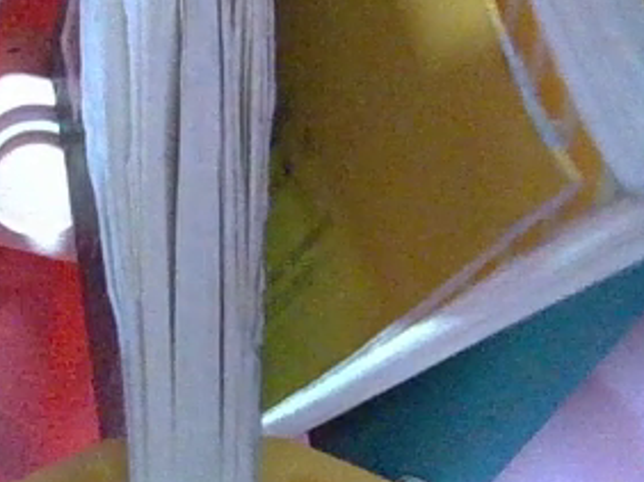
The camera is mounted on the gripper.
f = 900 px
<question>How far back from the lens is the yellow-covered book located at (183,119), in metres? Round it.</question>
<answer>0.06</answer>
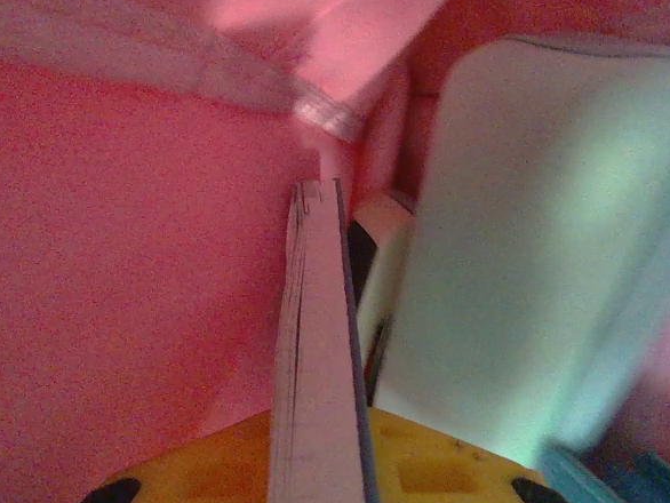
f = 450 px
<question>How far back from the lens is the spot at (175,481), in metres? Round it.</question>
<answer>0.06</answer>
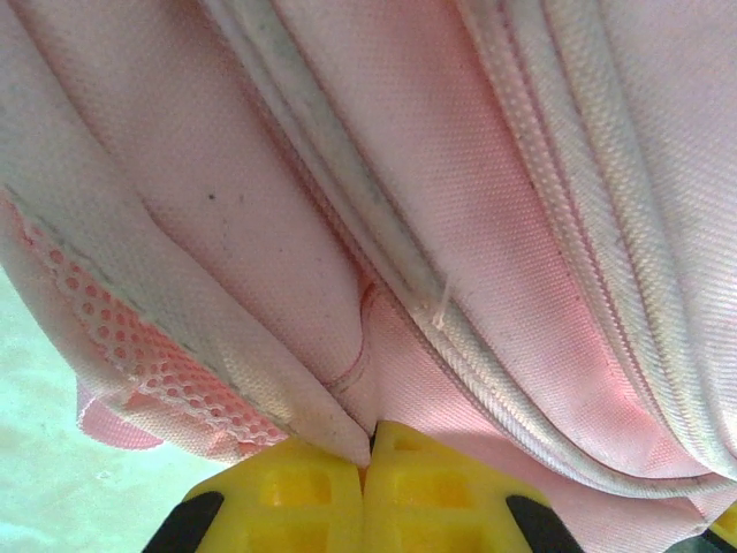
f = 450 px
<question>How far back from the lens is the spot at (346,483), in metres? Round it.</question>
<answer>0.07</answer>
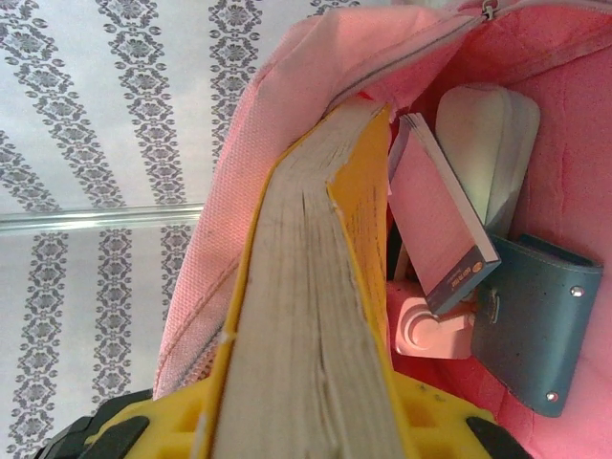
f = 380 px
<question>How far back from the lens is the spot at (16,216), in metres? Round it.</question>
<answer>0.83</answer>
